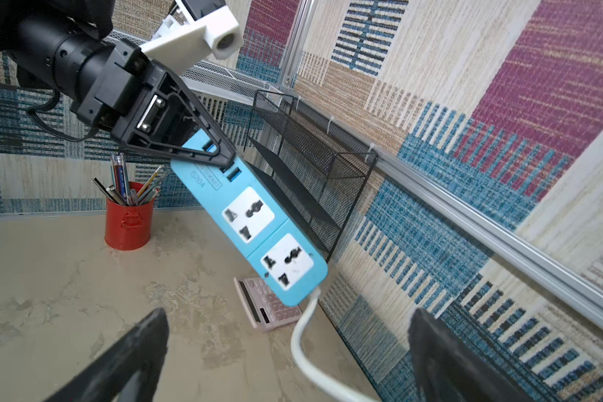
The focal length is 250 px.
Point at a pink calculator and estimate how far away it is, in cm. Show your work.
Pixel: (273, 308)
Endpoints: (235, 286), (286, 324)
Size in the image = √((286 − 235)² + (324 − 286)²) = 64 px
Actual size ≈ 13.5 cm
Distance = focal length × actual size / size in the image = 250 × 13.5 / 64 = 52.7 cm
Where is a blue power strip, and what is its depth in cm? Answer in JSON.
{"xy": [265, 227], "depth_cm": 20.8}
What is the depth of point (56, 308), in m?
0.42
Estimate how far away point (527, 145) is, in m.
0.34
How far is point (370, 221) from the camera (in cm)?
55.3
